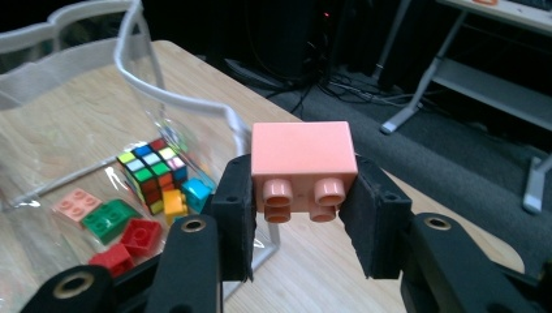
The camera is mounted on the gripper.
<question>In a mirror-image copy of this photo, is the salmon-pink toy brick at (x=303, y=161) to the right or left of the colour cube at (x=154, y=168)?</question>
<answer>left</answer>
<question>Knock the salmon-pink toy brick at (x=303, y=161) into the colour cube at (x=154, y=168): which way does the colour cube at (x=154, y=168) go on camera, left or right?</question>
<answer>left</answer>
